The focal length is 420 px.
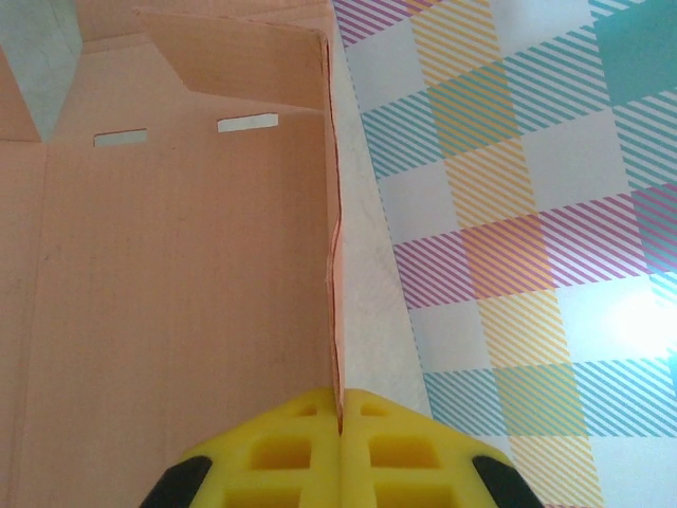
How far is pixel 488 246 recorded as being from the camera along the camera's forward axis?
19.38 inches

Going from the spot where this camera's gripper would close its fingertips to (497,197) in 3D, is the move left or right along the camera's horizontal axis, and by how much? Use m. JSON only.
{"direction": "right", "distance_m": 0.189}

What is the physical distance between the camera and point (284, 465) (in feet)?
0.237

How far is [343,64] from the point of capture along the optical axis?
0.499 m

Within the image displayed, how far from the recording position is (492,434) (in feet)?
1.710

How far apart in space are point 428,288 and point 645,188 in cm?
25.1

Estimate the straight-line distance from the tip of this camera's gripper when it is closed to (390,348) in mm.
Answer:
372

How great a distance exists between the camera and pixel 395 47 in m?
0.507

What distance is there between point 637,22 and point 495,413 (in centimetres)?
44.9

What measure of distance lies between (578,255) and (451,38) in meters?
0.285

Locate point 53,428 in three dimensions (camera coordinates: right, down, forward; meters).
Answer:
(-0.092, 0.057, 0.135)

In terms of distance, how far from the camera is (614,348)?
0.449m

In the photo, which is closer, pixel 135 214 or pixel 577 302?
pixel 135 214

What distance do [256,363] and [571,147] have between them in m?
0.444

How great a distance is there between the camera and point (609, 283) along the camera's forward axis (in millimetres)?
442

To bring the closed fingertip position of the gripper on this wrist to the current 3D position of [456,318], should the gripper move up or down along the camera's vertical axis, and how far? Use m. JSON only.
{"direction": "down", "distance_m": 0.043}

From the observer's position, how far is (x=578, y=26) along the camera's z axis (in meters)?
0.423

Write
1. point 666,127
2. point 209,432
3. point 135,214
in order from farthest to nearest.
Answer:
point 666,127, point 135,214, point 209,432

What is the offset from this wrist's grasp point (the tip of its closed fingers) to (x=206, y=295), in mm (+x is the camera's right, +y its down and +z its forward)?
(-43, -22, 44)

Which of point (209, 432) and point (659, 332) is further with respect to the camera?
point (659, 332)

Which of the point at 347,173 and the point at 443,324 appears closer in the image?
the point at 347,173

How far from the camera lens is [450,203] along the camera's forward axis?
1.656 feet

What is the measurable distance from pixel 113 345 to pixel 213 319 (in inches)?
1.43

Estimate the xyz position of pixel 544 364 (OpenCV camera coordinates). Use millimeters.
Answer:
(247, 128, 483)

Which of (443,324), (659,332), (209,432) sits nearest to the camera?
(209,432)

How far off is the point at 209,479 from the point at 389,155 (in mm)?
505

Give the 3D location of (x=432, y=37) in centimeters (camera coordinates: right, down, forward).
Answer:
(11.6, -25.7, 48.7)
